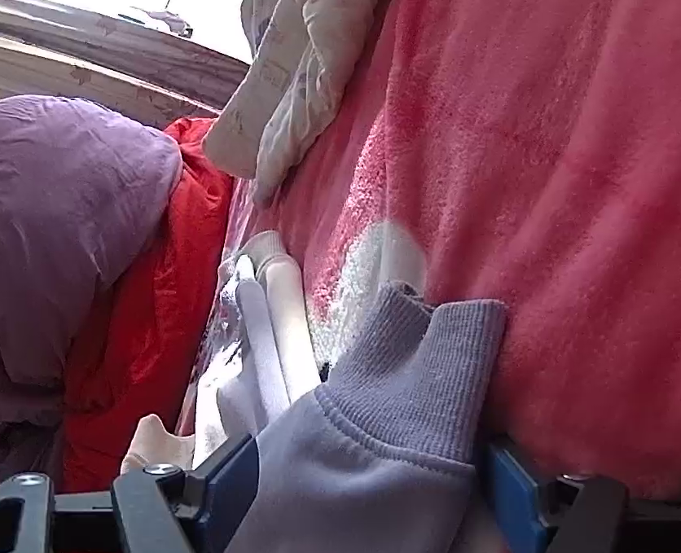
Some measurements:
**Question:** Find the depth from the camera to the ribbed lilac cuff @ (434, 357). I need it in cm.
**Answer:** It's 14.5 centimeters away.

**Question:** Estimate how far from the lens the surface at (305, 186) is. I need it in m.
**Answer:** Its depth is about 0.380 meters.

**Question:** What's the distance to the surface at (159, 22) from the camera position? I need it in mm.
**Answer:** 2799 millimeters.

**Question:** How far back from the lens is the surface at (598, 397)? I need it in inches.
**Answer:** Its depth is about 4.6 inches.

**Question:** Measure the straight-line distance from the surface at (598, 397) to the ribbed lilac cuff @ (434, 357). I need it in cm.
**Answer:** My estimate is 4.2 centimeters.

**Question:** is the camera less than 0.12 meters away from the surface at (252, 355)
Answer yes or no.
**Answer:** no

